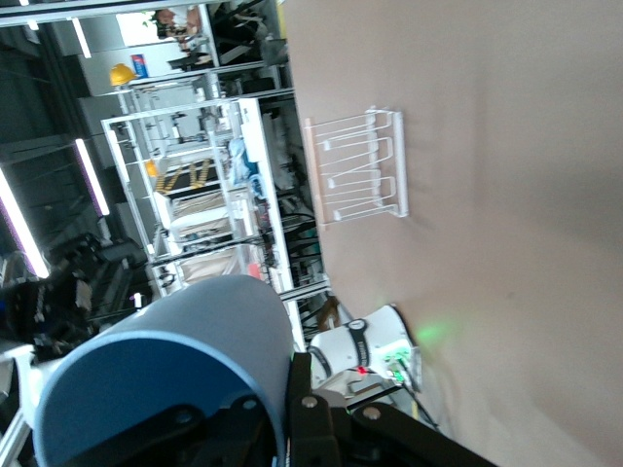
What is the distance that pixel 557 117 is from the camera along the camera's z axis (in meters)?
0.446

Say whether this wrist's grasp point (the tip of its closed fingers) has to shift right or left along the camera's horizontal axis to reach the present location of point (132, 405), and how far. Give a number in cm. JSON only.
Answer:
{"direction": "left", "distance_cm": 6.3}

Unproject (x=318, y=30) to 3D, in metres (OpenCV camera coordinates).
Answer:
(0.014, -0.595, 1.089)

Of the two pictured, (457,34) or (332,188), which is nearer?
(457,34)

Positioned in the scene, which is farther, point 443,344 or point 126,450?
point 443,344

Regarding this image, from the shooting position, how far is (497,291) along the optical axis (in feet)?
2.062

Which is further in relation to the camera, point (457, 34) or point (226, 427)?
point (457, 34)

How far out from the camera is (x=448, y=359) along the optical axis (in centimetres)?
84.7

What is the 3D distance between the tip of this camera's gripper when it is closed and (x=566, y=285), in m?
0.477

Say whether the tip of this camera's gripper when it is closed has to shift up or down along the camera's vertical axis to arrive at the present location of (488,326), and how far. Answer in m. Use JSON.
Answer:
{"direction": "down", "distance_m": 0.106}

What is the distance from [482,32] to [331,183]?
67.8 centimetres

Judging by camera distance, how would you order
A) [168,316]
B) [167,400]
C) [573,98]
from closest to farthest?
[168,316] → [167,400] → [573,98]

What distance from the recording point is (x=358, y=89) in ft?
3.089

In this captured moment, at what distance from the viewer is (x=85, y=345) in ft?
0.378

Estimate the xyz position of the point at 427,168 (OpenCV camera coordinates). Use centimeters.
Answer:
(22.3, -13.0, 73.9)

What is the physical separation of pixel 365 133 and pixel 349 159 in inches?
4.97

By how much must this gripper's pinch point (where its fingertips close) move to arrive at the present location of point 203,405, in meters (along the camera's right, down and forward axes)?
(-0.042, 0.021, 0.015)

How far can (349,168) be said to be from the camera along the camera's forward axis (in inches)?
42.95

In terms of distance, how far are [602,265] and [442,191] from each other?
1.018ft

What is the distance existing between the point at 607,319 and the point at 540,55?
329 millimetres

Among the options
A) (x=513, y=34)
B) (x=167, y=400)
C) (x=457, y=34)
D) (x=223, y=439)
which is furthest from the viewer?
(x=457, y=34)

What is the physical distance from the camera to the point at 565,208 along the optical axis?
46.6cm

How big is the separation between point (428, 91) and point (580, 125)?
298mm

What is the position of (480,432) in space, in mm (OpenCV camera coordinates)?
(354, 420, 794)

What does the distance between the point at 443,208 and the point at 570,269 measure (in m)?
0.271

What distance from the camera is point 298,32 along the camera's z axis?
1.267 m

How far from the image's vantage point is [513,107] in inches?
19.85
